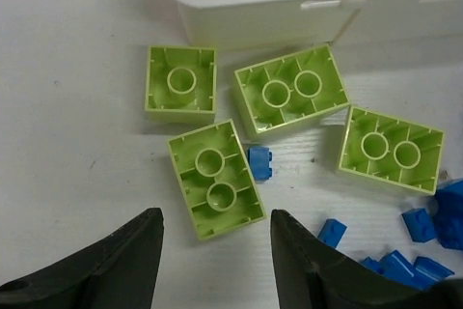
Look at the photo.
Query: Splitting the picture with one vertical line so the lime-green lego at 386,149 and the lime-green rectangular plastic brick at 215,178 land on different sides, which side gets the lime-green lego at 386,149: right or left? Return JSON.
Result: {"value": "right"}
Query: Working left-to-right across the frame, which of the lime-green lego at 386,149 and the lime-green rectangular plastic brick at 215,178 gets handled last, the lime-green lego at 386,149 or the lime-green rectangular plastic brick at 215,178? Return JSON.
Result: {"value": "the lime-green lego"}
